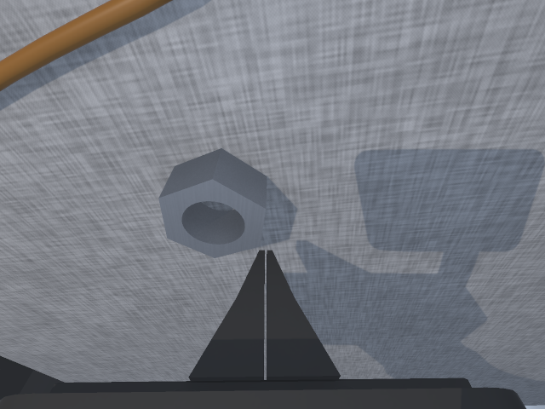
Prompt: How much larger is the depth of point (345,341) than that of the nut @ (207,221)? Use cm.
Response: 11.7

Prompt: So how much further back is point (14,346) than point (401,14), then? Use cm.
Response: 17.3

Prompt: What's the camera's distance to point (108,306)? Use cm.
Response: 19.1

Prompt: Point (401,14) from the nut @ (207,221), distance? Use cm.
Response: 10.0

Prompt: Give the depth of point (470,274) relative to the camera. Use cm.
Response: 16.1

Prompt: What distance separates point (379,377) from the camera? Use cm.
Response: 30.9

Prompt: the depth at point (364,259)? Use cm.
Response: 15.1

